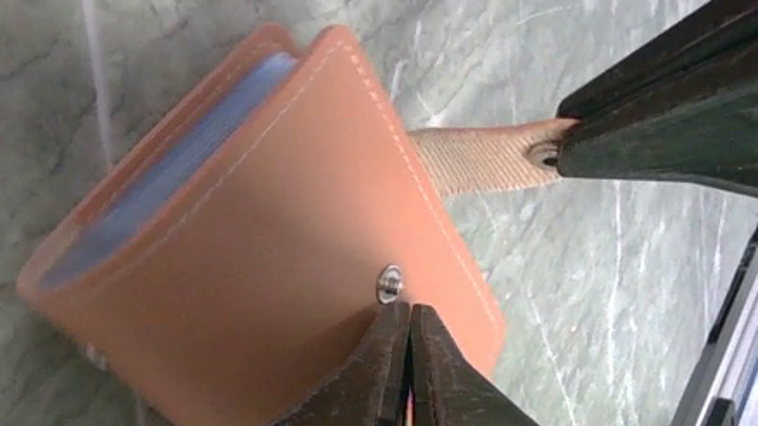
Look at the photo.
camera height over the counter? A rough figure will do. 121 mm
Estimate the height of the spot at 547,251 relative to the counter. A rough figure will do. 0 mm
